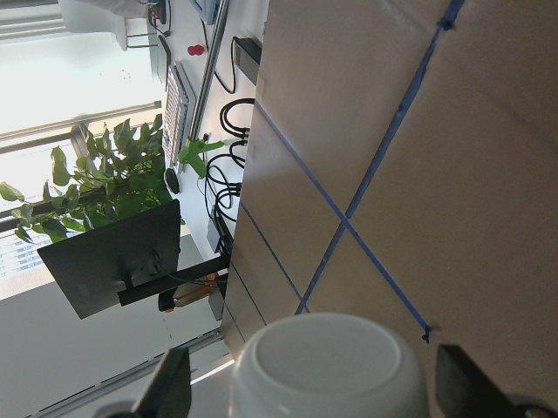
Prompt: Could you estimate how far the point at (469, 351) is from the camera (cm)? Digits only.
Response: 38.8

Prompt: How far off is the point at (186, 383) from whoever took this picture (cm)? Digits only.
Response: 13.8

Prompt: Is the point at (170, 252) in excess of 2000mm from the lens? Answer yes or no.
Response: No.

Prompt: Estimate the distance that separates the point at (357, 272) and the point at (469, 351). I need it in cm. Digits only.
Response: 16.0

